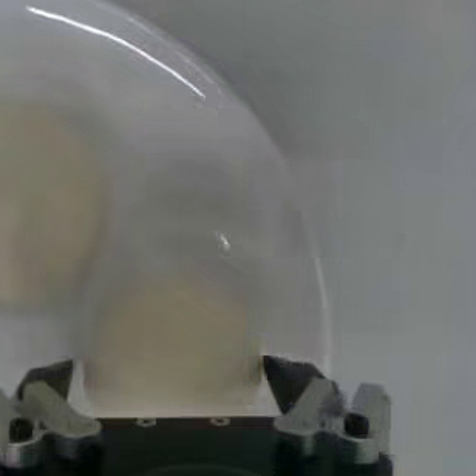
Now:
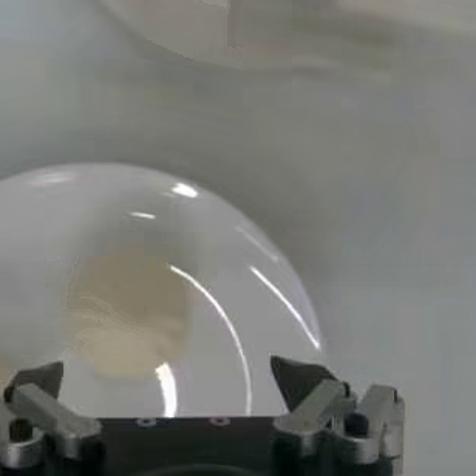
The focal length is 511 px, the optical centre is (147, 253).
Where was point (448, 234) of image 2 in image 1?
out of view
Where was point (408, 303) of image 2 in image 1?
[431, 188]
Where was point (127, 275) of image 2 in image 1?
[5, 147]
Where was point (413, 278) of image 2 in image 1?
[436, 153]
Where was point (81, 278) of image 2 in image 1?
out of view
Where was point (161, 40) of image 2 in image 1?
out of view
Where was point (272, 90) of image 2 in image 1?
out of view
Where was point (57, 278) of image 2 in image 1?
out of view
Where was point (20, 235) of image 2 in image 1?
out of view
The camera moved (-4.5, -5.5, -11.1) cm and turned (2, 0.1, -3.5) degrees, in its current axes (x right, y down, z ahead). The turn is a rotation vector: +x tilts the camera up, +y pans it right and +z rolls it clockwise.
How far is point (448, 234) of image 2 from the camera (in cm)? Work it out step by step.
Match in image 1: out of view, so can't triangulate
Estimated depth ≈ 39.5 cm
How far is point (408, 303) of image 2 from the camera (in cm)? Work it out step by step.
Match in image 1: (431, 188)
Lens distortion: small
With the camera's turn undone = (431, 188) rotated by (-2, -0.1, 3.5) degrees = (432, 223)
Shift in y = 223 - 303 = -80 px
Pixels from centre = 223 - 253 = -30 px
Depth = (focal length * move down - pixels from centre * move ahead) / shift = (511 * (-5.5) - (-30) * (-11.1)) / (-80) = (-2810.5 - 333) / (-80) = -3143.5 / (-80) = 39.3 cm
